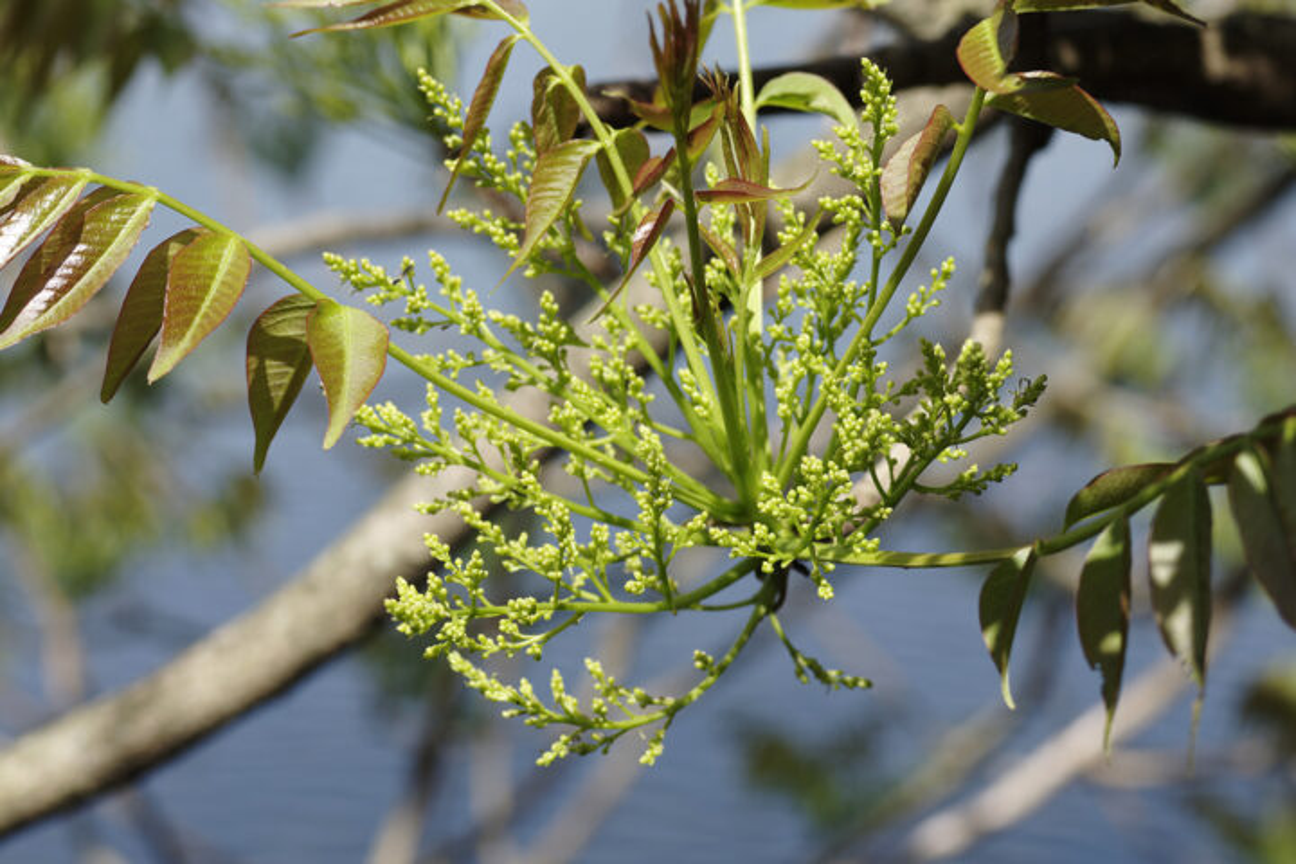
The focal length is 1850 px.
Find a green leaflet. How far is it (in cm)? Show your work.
Position in the image: (1106, 611)
Edges: (1104, 742), (1107, 526)
Size in the image = √((1107 - 1104)² + (742 - 526)²) = 216 px
True size ≈ 4.3 cm
Depth = focal length · true size / size in the image = 1850 · 4.3 / 216 = 36.8 cm
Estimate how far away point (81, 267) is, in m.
0.378
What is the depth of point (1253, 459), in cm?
35.9
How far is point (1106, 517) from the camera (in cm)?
38.3
